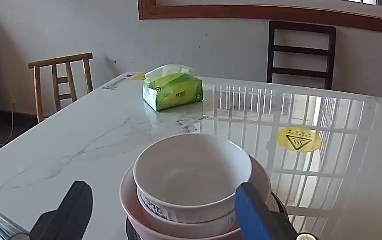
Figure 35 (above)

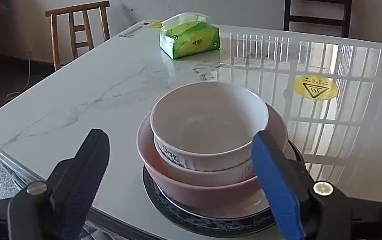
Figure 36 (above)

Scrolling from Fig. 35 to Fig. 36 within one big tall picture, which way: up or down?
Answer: down
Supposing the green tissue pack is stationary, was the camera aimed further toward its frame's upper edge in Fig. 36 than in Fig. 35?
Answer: no
